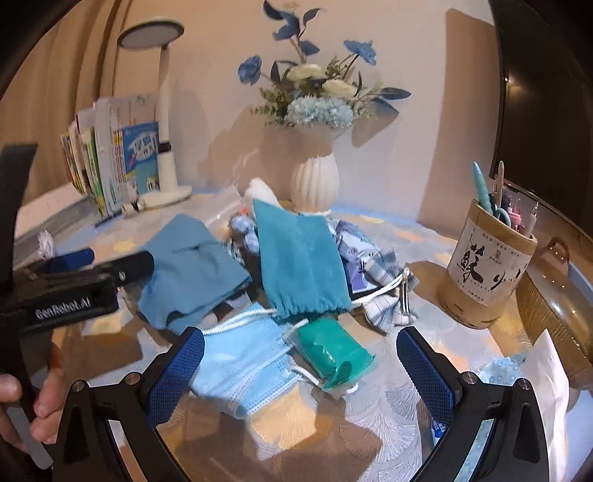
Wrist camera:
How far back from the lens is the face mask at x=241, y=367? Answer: Approximately 14.0 cm.
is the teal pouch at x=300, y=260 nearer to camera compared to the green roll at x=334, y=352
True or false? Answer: False.
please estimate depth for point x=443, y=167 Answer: Approximately 37.4 cm.
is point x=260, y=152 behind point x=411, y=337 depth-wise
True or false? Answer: True.
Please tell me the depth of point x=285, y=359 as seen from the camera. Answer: Approximately 16.4 cm.
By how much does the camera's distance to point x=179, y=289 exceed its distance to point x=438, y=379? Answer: Approximately 8.4 cm.
